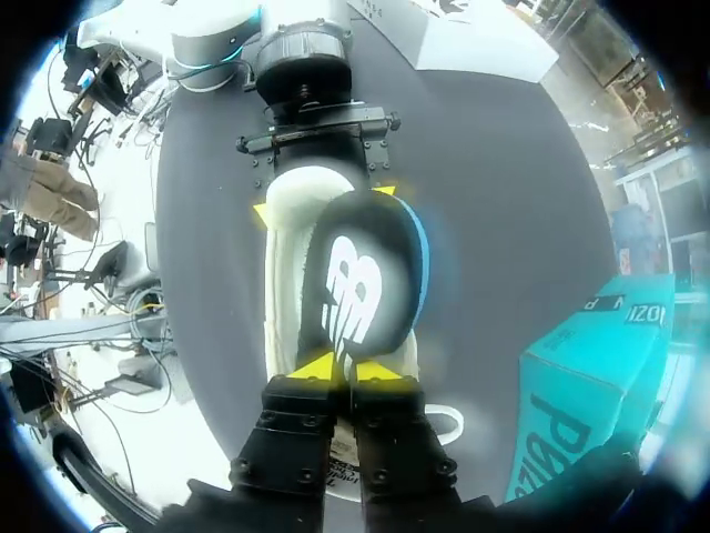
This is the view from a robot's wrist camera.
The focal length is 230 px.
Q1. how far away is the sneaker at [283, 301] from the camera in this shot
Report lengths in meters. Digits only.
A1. 0.130

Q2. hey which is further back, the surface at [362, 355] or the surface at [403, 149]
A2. surface at [403, 149]

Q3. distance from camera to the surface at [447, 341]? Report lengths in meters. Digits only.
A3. 0.210

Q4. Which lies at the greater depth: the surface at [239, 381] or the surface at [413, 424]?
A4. surface at [239, 381]

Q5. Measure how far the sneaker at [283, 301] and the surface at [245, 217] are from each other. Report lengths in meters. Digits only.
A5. 0.136

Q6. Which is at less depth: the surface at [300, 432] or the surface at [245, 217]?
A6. surface at [300, 432]

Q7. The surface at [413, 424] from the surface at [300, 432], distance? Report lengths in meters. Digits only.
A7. 0.038

